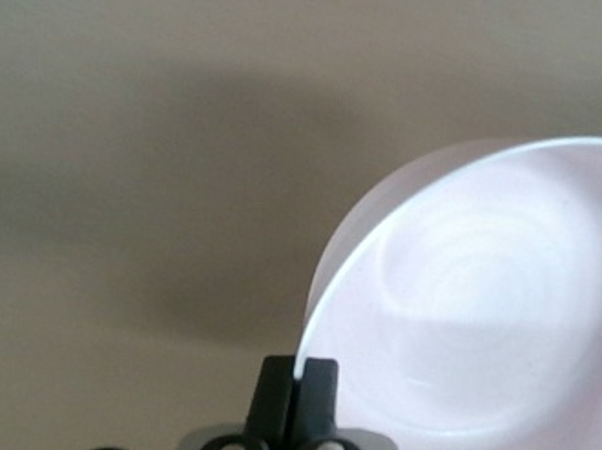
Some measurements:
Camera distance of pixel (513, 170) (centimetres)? It's roughly 18.7 cm from the lens.
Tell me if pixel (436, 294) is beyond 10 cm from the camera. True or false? True
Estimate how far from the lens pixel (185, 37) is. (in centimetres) Depth: 28.2 cm.
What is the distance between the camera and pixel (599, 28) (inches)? I'd estimate 11.1 in.
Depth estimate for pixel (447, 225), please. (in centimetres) Around 19.2 cm.
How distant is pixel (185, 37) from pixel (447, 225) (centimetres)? 14.6 cm or so.
